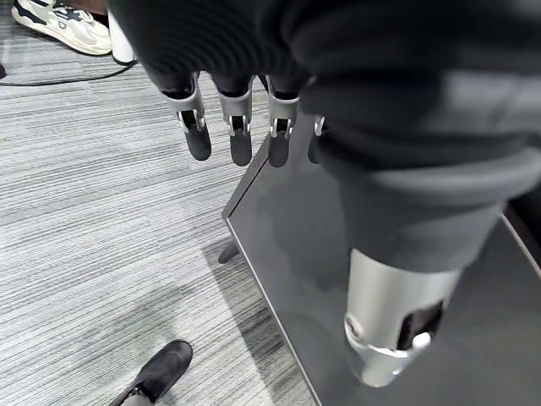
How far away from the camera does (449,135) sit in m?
0.053

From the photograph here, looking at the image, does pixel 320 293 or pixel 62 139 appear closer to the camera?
pixel 320 293

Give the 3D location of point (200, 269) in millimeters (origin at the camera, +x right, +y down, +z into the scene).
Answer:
(-181, 122, 640)

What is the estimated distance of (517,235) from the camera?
0.489ft

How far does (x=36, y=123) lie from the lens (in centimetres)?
63.2

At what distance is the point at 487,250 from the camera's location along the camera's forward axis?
0.540ft

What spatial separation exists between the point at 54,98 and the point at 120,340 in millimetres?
617

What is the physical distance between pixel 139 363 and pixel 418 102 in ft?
2.114

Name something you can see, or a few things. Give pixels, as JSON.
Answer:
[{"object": "grey floor", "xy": [93, 220]}]

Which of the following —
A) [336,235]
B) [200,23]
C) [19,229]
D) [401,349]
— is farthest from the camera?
[19,229]

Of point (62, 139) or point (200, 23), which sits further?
point (62, 139)

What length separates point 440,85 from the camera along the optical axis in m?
0.048

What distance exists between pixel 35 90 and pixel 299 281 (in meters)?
0.809

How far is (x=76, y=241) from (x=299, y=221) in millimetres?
525

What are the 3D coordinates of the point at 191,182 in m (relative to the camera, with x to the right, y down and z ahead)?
(-0.229, -0.100, 0.721)

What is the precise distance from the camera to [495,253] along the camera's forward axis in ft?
0.528

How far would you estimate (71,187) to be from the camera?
609 millimetres

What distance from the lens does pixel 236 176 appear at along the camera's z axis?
78.2cm
